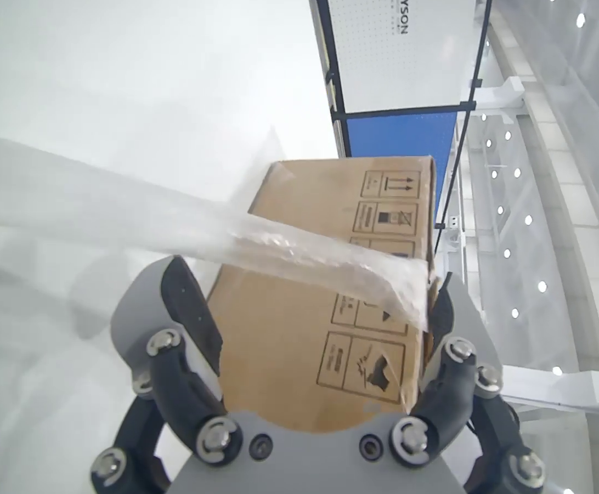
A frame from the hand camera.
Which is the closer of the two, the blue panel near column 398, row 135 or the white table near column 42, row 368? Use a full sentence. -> In this photo, of the blue panel near column 398, row 135 and the white table near column 42, row 368, the one closer to the camera is the white table.
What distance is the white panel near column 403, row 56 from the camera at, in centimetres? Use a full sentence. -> The estimated depth of the white panel near column 403, row 56 from the camera is 186.1 cm.
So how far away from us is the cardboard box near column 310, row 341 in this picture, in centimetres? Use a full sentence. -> In camera coordinates, the cardboard box near column 310, row 341 has a depth of 16.6 cm.
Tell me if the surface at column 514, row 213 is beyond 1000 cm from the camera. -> no
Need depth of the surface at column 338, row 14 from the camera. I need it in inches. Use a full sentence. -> The surface at column 338, row 14 lies at roughly 71.1 in from the camera.
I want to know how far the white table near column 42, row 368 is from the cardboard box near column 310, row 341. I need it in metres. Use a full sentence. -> From the white table near column 42, row 368 to the cardboard box near column 310, row 341 it is 0.134 m.
